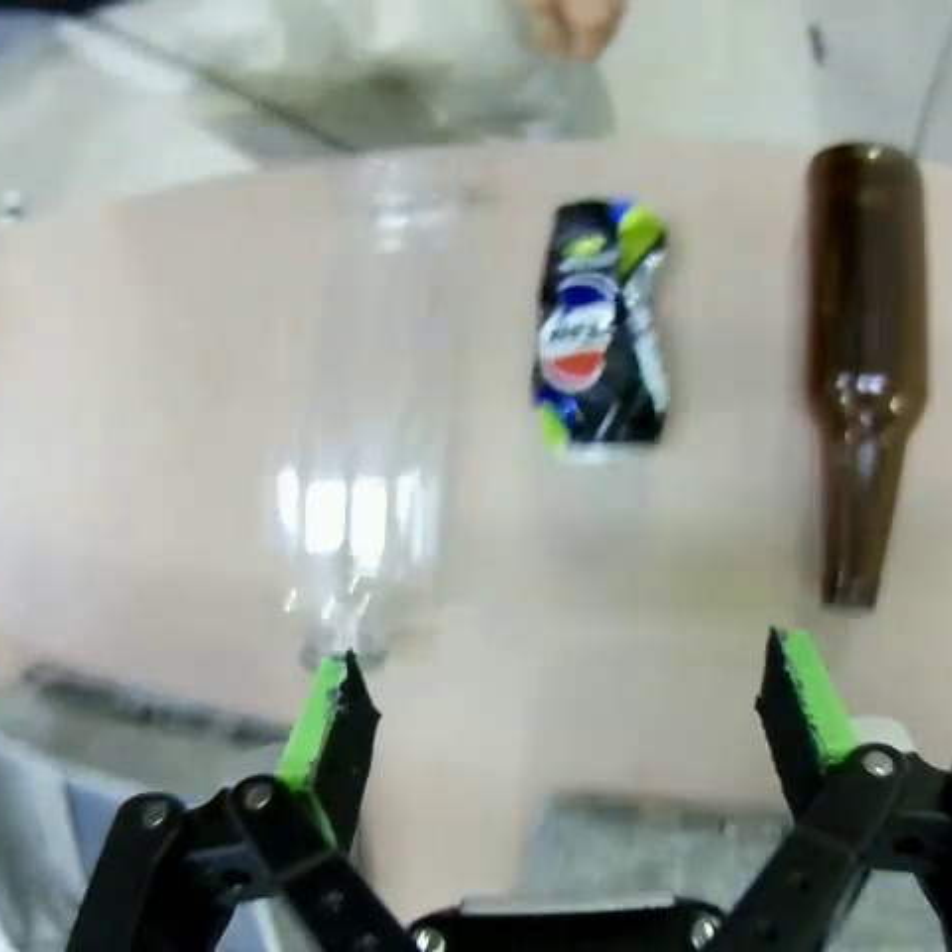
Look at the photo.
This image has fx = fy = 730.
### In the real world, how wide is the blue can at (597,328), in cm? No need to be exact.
Approx. 5 cm

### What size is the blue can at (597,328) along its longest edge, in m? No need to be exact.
Approx. 0.11 m

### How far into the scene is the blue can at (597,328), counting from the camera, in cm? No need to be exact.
Approx. 28 cm

